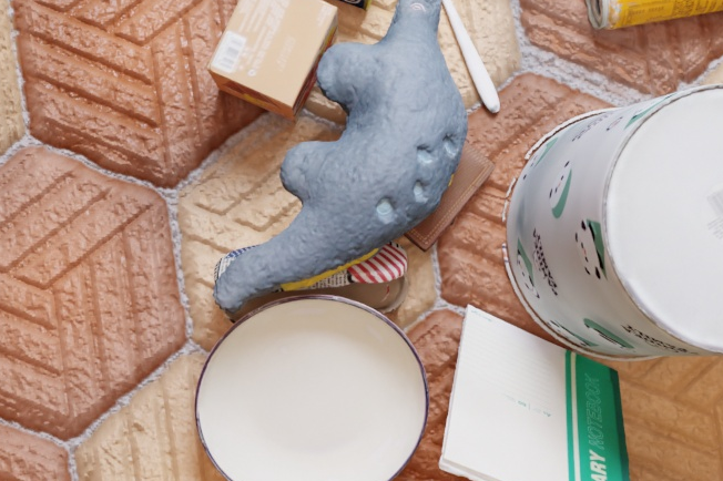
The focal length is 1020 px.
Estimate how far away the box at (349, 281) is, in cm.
85.5
